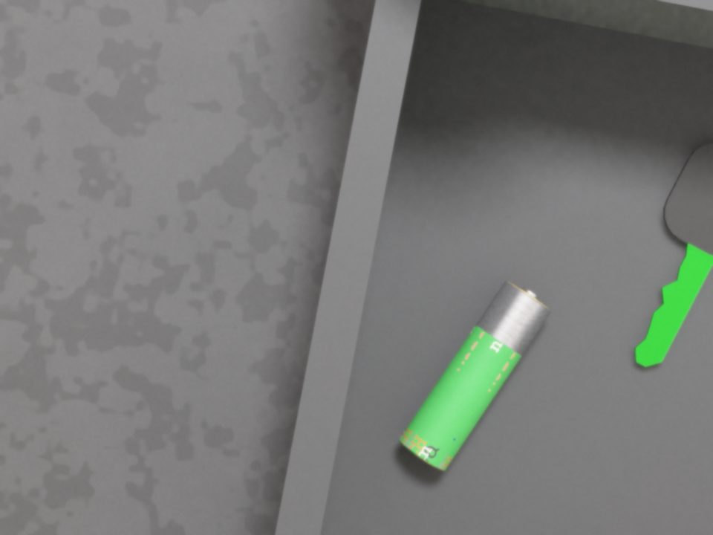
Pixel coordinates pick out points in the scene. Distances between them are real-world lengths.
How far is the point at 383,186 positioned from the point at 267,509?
4.56 inches

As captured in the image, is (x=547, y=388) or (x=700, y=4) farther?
(x=547, y=388)

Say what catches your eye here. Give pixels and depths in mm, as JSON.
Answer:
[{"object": "battery", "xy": [474, 375], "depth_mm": 560}]

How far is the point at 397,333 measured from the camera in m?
0.574

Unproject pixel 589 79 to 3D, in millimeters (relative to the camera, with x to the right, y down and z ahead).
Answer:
(61, -49, 573)

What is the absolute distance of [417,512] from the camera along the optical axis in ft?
1.884

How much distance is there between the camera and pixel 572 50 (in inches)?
22.55

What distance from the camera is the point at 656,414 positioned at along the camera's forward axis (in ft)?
1.883

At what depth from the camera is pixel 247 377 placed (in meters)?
0.577

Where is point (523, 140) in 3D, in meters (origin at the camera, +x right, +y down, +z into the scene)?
(0.044, -0.033, 0.573)

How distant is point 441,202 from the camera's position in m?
0.573

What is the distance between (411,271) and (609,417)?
64 millimetres

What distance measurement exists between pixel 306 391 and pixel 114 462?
94 mm

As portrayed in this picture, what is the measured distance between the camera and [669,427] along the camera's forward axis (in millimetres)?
574

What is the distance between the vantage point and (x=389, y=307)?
574mm

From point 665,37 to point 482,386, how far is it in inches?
4.02

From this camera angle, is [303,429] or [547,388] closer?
[303,429]

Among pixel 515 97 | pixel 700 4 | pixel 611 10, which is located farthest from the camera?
pixel 515 97
